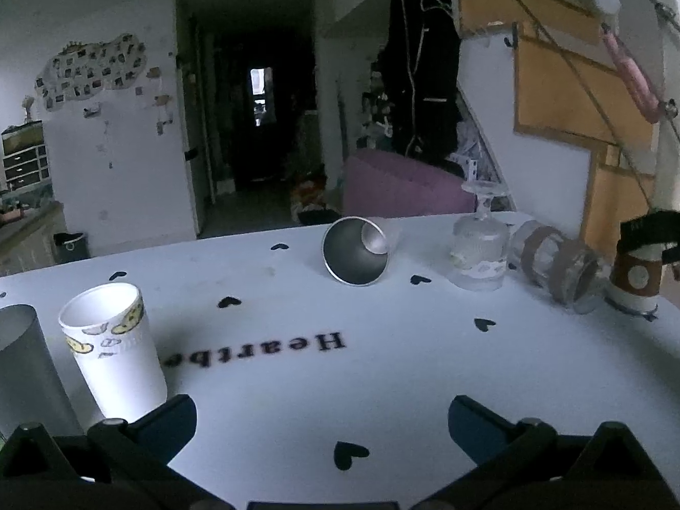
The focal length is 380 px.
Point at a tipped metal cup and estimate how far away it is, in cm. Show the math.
Pixel: (357, 258)
Opposite edges: (352, 286), (358, 216)
Span in pixels = √((358 - 352)² + (286 - 216)²) = 70 px
True span ≈ 8.3 cm
Distance = focal length · true span / span in pixels = 380 · 8.3 / 70 = 45.1 cm
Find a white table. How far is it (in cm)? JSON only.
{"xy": [375, 371], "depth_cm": 32.0}
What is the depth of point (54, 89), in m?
1.965
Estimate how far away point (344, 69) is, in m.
2.292
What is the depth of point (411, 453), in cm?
24.3
